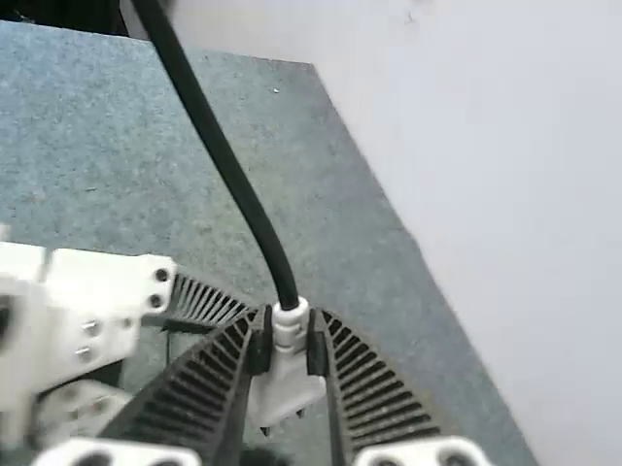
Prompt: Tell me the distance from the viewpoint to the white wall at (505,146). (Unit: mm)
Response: Approx. 512 millimeters

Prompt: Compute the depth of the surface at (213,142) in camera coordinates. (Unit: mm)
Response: Approx. 105 millimeters

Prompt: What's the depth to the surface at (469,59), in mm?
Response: Approx. 539 millimeters

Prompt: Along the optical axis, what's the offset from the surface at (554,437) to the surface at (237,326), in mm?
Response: Approx. -377 millimeters

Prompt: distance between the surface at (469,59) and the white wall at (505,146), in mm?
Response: Approx. 119 millimeters

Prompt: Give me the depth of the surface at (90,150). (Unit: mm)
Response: Approx. 468 millimeters

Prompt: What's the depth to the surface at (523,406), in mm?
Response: Approx. 518 millimeters

